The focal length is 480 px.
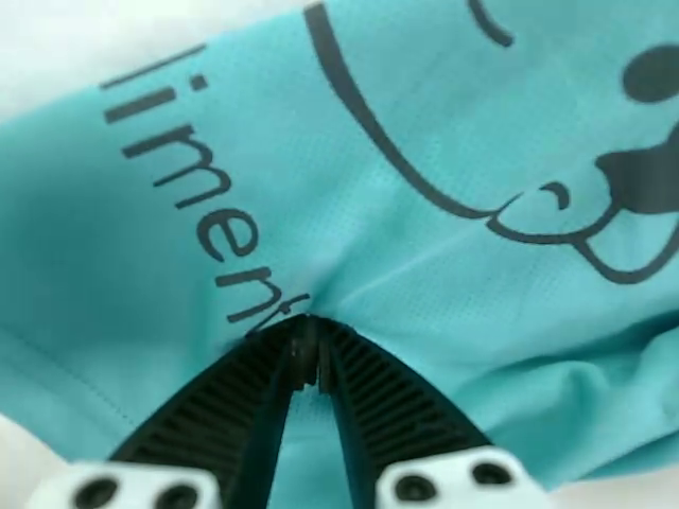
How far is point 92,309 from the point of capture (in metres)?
0.12

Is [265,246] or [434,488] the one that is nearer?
[434,488]

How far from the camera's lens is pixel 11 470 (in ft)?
0.46

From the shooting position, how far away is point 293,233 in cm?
11.2

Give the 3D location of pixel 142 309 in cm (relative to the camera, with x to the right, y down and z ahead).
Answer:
(-4.8, 1.3, 11.8)

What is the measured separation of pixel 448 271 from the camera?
0.12m

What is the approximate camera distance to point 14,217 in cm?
10.3

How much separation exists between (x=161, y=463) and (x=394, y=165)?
0.238 feet

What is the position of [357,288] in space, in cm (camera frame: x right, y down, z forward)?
(0.4, 0.9, 12.1)

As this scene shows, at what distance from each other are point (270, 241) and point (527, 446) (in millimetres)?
102

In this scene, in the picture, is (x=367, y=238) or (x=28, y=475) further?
(x=28, y=475)

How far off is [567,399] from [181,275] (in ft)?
0.38

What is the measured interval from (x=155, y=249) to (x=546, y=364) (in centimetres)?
11.2

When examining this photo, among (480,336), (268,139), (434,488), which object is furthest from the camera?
(480,336)

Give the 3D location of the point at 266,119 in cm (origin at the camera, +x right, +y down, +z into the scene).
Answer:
(-1.5, -2.7, 9.7)

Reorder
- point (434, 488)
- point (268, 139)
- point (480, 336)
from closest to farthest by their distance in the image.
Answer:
point (434, 488) < point (268, 139) < point (480, 336)

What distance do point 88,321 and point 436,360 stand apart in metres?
0.09

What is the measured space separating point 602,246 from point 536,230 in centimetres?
1.9

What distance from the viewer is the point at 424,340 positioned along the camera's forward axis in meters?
0.13

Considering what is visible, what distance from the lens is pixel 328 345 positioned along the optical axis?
0.373 ft

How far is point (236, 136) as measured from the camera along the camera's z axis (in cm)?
9.8

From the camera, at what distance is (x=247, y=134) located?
9.8 centimetres

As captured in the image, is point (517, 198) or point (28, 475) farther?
point (28, 475)
